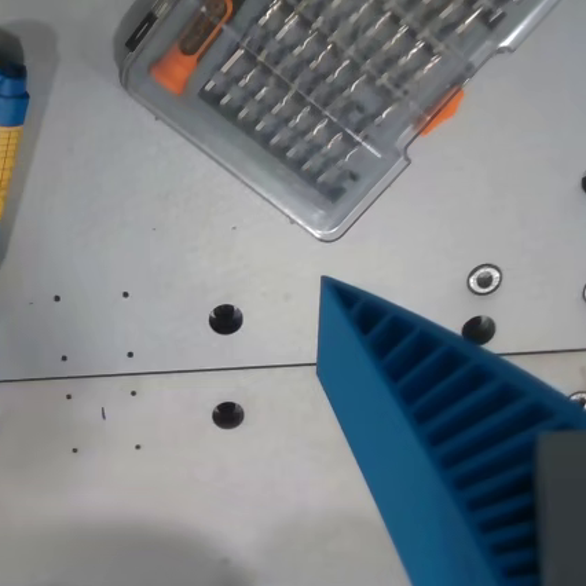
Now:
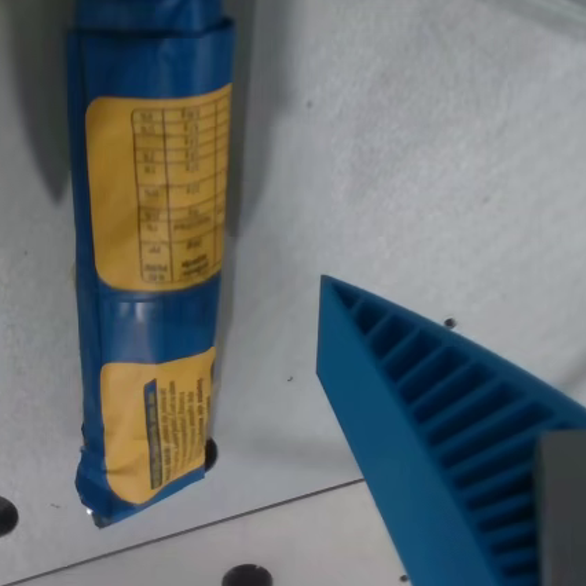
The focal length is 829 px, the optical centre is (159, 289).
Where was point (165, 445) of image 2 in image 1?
out of view
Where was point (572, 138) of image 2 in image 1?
[203, 209]
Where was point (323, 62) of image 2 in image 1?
[81, 130]
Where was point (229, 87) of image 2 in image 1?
[20, 127]
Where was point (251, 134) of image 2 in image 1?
[36, 156]
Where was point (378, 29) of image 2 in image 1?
[111, 123]
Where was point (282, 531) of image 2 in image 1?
[8, 400]
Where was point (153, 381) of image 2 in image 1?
out of view
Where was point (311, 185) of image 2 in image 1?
[63, 193]
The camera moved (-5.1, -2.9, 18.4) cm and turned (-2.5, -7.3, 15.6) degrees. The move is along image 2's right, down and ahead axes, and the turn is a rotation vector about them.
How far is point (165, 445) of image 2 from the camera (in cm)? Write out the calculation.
Match in image 1: out of view, so can't triangulate
Estimated depth ≈ 23.4 cm
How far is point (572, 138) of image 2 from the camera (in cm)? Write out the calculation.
Match in image 1: (203, 209)
Lens distortion: small
With the camera's turn undone = (203, 209) rotated by (2.5, 7.3, -15.6) degrees = (281, 148)
Parallax in x = 281 − 572 = -291 px
Pixels from centre = 281 − 159 = 122 px
Depth = (focal length × move right − pixels from centre × move ahead) / parallax = (829 × (-5.1) − 122 × 18.4) / (-291) = (-4227.9 − 2244.8) / (-291) = -6472.7 / (-291) = 22.2 cm
